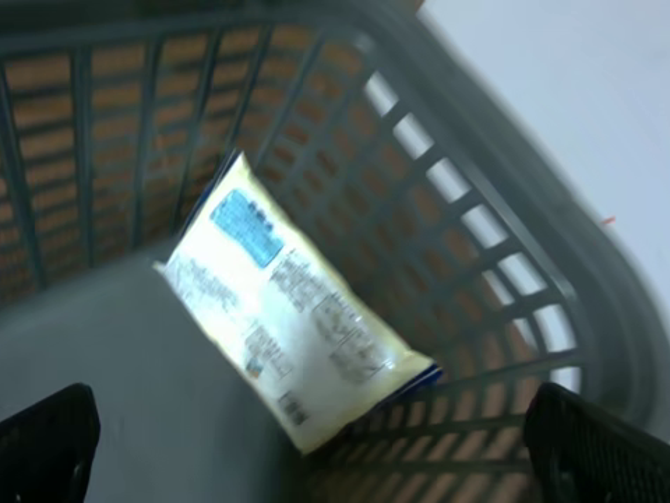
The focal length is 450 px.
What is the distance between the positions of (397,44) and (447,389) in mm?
226

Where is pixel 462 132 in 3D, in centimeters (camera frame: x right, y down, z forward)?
(7.4, -6.9, 26.8)

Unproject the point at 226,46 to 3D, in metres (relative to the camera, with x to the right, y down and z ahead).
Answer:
(-0.061, -0.115, 0.251)

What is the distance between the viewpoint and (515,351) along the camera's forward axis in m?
0.278

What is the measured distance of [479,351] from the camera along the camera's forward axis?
30.1 centimetres

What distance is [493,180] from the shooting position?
266mm

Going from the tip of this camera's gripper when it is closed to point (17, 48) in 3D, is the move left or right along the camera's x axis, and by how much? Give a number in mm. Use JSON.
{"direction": "left", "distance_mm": 120}

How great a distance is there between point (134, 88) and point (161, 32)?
0.033 meters

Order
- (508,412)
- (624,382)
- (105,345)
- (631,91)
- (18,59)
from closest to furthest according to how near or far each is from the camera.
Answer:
(18,59) < (624,382) < (508,412) < (105,345) < (631,91)

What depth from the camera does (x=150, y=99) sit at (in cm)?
24.3

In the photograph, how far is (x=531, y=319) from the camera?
0.888 ft

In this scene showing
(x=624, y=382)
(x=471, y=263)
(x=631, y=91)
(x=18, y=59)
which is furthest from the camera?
(x=631, y=91)

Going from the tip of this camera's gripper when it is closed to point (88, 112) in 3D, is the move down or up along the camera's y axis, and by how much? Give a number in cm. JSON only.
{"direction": "up", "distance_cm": 10.4}

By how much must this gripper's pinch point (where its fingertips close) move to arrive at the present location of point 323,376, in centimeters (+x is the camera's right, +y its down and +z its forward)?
(-0.2, 5.8, 23.8)

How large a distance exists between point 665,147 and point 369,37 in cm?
33.0

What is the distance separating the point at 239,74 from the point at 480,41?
15.00 inches

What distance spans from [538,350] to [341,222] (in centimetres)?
15.9

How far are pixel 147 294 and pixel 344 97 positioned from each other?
21.9 cm

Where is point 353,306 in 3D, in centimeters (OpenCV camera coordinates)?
(1.3, 3.9, 32.2)

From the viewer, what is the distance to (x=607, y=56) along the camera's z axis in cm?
45.5

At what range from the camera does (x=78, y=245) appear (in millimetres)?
306

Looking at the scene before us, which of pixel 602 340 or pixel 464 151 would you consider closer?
pixel 602 340

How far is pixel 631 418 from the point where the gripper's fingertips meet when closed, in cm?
18.3

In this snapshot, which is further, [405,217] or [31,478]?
[405,217]

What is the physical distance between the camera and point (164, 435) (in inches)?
12.73

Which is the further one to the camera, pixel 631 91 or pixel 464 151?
pixel 631 91

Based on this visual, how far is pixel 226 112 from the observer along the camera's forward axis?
300 millimetres
